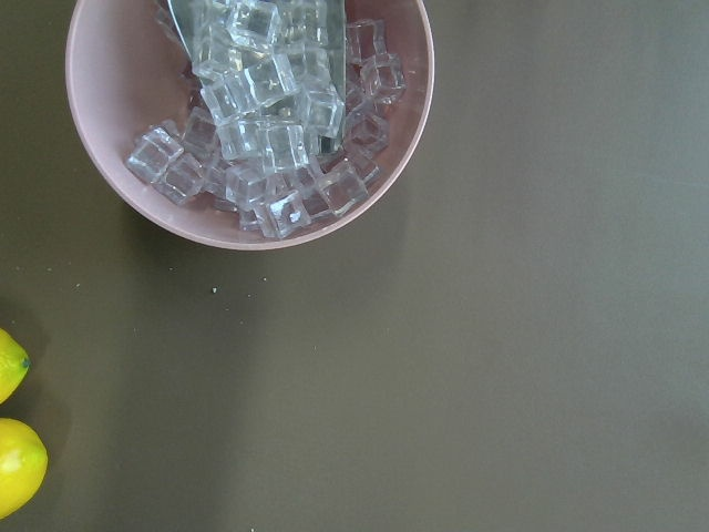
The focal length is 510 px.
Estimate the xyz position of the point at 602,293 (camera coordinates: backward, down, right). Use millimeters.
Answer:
(-374, 21, 180)

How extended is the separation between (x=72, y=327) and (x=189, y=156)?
161mm

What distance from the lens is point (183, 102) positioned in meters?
0.350

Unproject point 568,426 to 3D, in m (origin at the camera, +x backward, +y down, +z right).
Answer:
(-0.374, 0.118, 0.155)

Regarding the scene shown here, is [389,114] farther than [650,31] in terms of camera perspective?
No

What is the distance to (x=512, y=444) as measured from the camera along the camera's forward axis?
0.373m

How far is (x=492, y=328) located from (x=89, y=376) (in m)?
0.294

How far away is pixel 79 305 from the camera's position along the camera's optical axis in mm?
370

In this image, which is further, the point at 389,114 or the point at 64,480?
the point at 64,480

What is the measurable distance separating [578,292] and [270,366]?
0.757 feet

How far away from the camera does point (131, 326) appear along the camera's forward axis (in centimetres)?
37.1

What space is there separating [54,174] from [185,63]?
12.7 centimetres

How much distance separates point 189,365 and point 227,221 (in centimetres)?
11.7

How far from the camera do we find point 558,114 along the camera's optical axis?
37.4 centimetres

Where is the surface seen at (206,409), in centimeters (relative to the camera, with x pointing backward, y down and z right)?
(-37.1, 10.5, -10.8)

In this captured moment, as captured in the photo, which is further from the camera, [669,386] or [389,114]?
[669,386]

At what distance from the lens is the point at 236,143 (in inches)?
11.40

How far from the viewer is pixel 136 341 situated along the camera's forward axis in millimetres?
371

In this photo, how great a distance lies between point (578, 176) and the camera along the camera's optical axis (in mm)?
374

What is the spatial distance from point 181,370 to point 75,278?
101mm

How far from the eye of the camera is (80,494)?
0.370 meters
